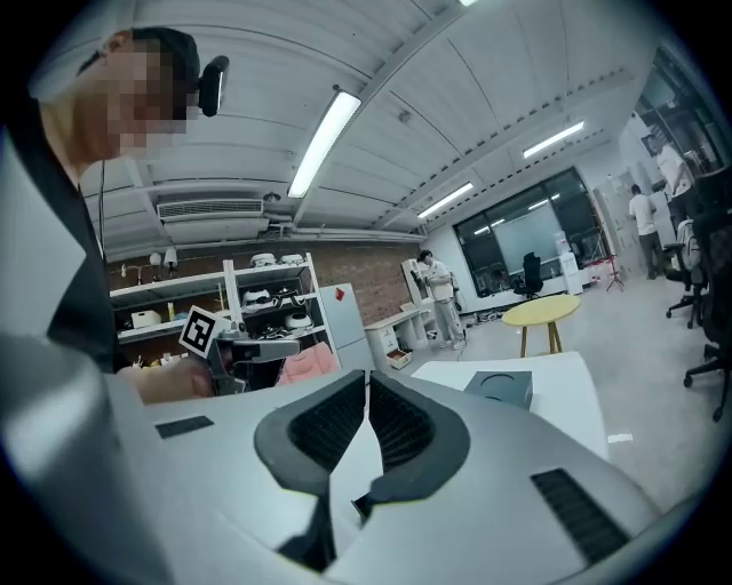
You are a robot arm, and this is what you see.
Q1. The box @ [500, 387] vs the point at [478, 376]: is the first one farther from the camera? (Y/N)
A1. N.

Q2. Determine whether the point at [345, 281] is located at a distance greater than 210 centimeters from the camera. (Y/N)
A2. Y.

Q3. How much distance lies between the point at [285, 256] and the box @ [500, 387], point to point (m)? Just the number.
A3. 2.389

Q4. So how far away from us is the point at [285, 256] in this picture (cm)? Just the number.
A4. 214.6

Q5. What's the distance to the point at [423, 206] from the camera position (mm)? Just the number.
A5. 3757

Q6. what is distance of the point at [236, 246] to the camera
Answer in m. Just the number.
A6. 2.379

